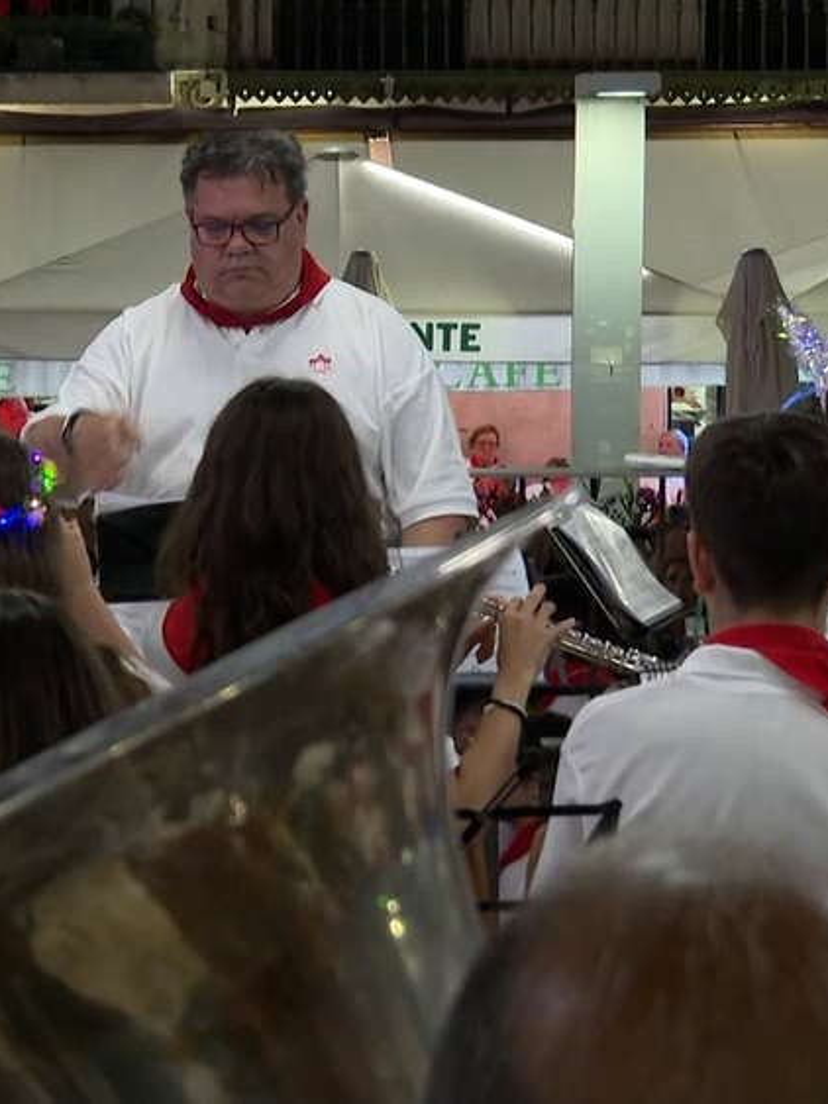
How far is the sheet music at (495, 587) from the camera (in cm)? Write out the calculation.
Edges: (390, 567), (526, 567)
Actual size ≈ 27.7 cm
Size in pixels = 526 - 390 = 136 px
Focal length ≈ 2550 px
Distance from the camera = focal length · actual size / size in pixels = 2550 · 27.7 / 136 = 519.4 cm
